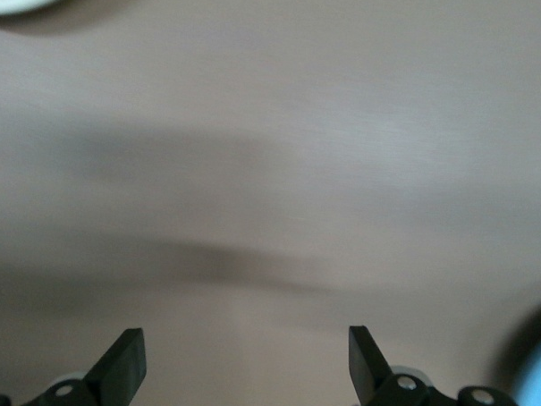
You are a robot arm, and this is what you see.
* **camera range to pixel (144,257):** 243 millimeters
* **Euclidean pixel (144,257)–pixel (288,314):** 111 millimeters
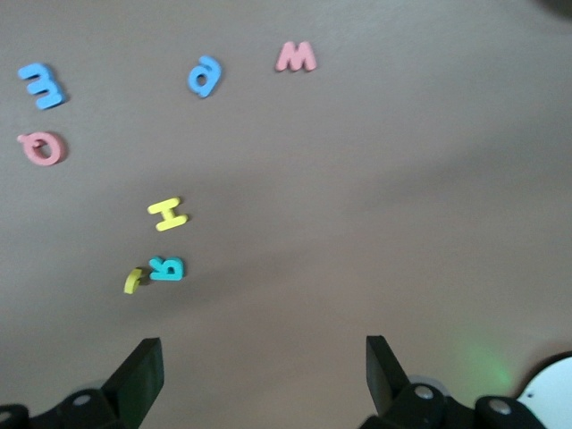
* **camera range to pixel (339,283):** 408 millimeters
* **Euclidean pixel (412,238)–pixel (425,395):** 310 millimeters
